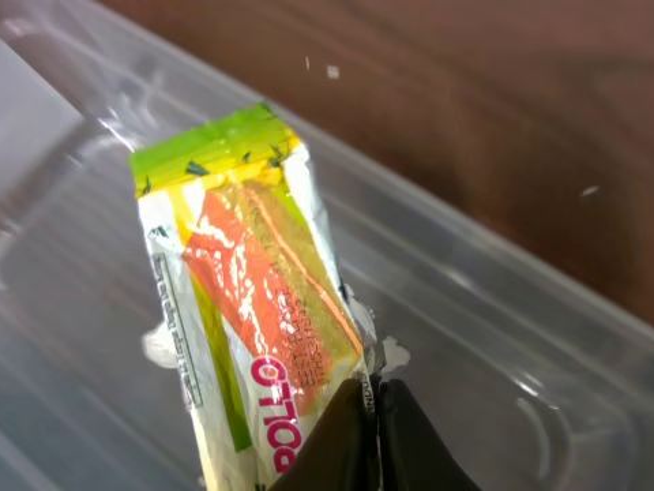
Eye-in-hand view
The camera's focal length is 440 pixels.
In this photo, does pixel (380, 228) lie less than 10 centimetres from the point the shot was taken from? no
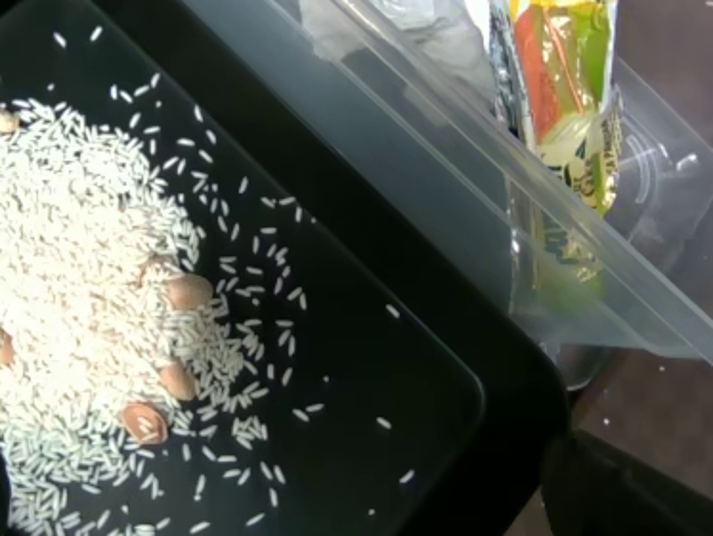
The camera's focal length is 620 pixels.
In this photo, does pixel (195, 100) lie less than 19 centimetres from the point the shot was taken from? no
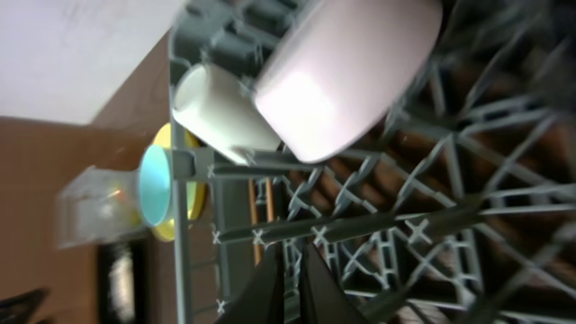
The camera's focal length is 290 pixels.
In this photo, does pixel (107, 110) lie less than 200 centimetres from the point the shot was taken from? yes
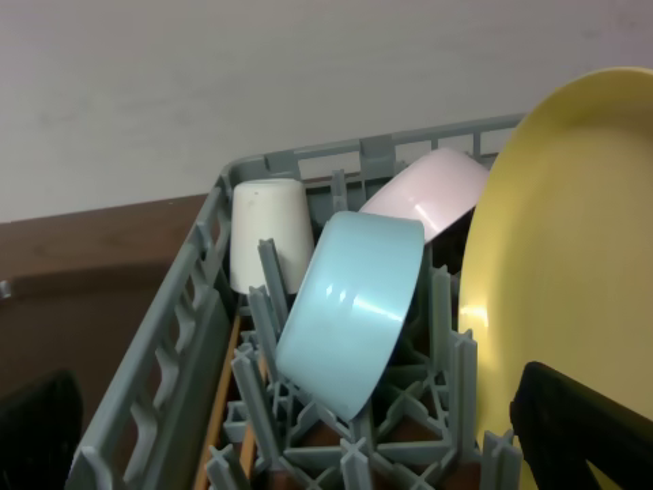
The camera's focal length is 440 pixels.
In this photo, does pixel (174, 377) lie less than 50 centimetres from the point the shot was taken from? yes
